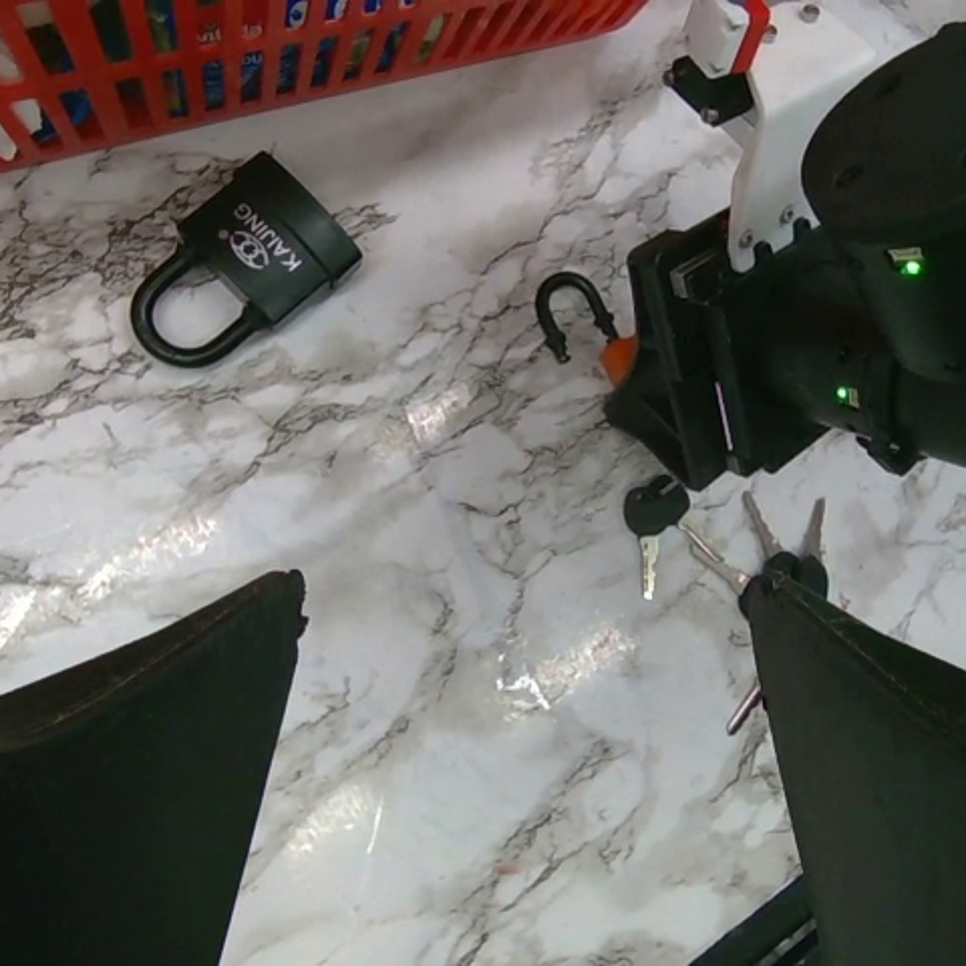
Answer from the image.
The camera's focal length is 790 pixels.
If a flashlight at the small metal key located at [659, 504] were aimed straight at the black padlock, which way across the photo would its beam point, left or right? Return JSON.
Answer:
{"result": "left"}
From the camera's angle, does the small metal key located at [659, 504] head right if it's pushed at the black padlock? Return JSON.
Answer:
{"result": "no"}
